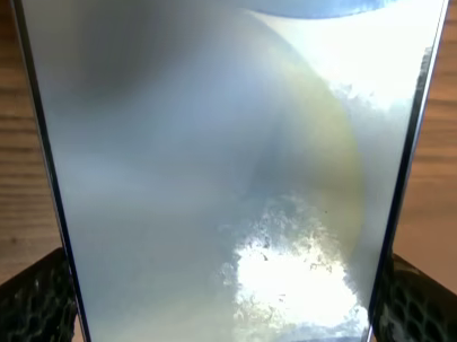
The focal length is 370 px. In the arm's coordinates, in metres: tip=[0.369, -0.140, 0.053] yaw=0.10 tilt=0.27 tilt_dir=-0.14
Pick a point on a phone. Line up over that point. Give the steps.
Phone: pixel (229, 52)
Going straight down, the gripper lands at: (228, 269)
Offset right in the image ≈ 0.000 m
Offset up in the image ≈ 0.058 m
Image right, in the arm's axes = (cos(yaw), sin(yaw)) = (cos(0.10), sin(0.10)) = (0.995, 0.100)
Image up, in the arm's axes = (-sin(yaw), cos(yaw)) = (-0.100, 0.995)
Move = offset right × image right + offset up × image up = 0.000 × (0.995, 0.100) + 0.058 × (-0.100, 0.995) = (-0.006, 0.058) m
New position = tip + move = (0.369, -0.140) + (-0.006, 0.058) = (0.363, -0.082) m
Length of the move = √((-0.006)² + 0.058²) = 0.058 m
Lined up already (within 0.02 m)? 0.058 ≥ 0.02, so no
